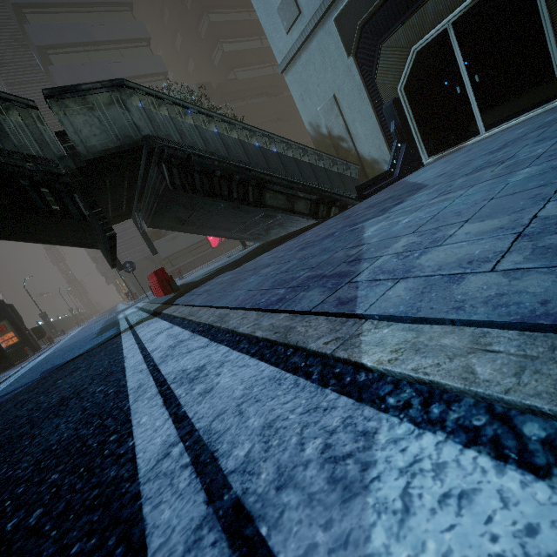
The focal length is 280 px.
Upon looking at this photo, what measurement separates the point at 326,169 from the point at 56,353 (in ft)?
33.5

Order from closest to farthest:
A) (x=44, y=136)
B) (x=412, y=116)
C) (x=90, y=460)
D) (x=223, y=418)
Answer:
(x=223, y=418) → (x=90, y=460) → (x=44, y=136) → (x=412, y=116)

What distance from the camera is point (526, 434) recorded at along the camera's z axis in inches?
24.1

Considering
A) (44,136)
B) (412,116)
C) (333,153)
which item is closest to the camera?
(44,136)

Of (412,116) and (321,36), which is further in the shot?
(321,36)

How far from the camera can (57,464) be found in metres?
1.50

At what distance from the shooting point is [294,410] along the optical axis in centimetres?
102

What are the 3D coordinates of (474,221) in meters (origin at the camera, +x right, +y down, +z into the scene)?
(1.28, -0.37, 1.82)

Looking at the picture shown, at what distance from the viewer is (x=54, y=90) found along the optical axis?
4539 mm

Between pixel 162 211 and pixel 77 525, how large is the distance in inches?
305

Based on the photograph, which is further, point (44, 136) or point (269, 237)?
point (269, 237)

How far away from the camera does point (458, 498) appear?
1.82 ft

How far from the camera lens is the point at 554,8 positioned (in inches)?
235

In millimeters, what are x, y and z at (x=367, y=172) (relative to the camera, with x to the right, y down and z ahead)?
(3591, -4257, 11211)

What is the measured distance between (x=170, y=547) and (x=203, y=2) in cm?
4062

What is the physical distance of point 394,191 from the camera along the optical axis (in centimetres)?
608

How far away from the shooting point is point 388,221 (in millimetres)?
3195

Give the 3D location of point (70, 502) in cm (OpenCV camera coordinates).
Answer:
(-84, 90, 112)

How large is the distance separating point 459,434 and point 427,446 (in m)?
0.08

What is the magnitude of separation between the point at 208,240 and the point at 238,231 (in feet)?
53.7

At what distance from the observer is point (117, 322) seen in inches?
358

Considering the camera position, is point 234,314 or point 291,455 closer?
point 291,455

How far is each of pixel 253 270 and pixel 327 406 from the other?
12.8ft
